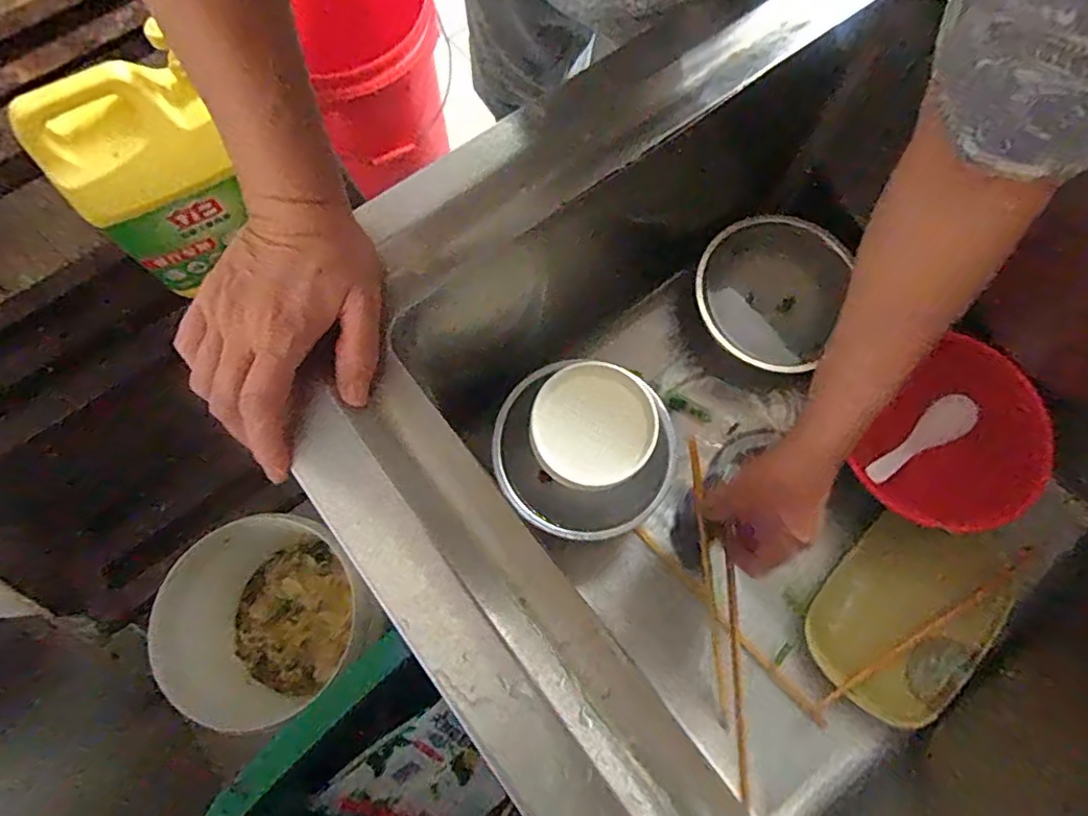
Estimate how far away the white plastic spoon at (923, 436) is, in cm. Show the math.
Edges: (863, 470), (976, 403)
True span parallel to the image plane: about 12.3 cm
Span in pixels = sqrt((976 - 863)^2 + (470 - 403)^2) = 131 px
Focal length: about 600 px
Distance = focal length * true span / span in pixels = 600 * 12.3 / 131 = 56.3 cm
